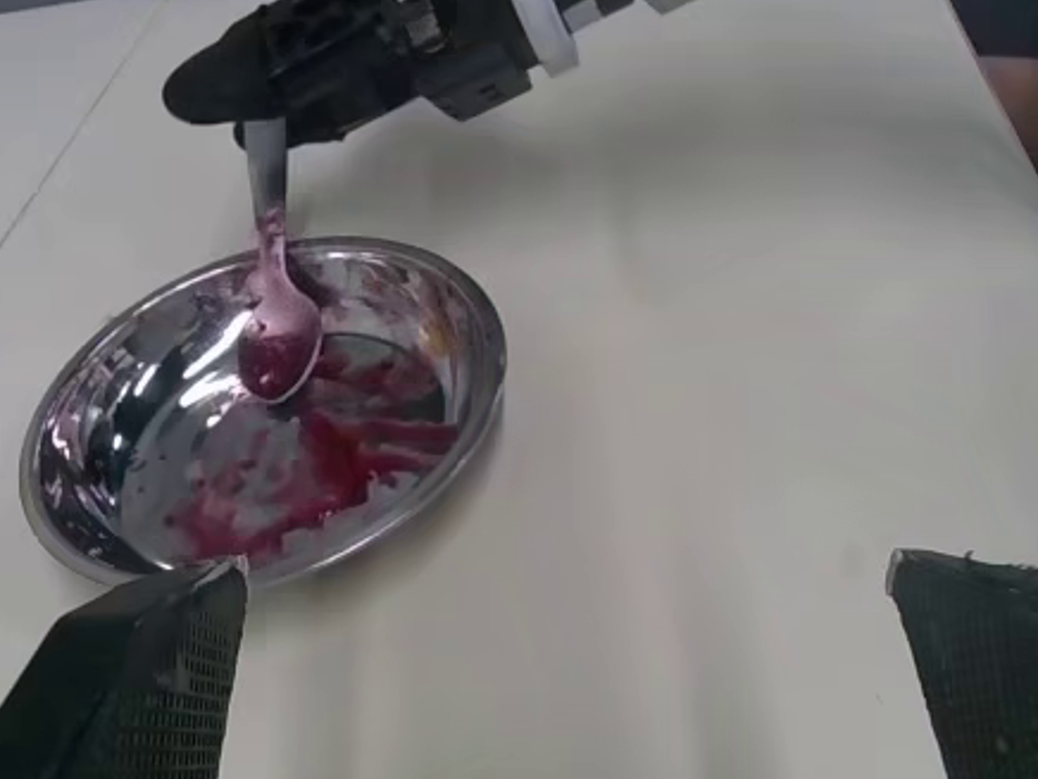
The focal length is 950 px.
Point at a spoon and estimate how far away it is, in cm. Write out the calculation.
Pixel: (282, 337)
Edges: (280, 120), (280, 401)
Apparent size = 401 - 120 = 281 px
Real size ≈ 8.7 cm
Depth = focal length · real size / apparent size = 950 · 8.7 / 281 = 29.4 cm
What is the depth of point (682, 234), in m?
0.312
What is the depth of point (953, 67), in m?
0.348
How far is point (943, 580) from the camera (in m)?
0.091
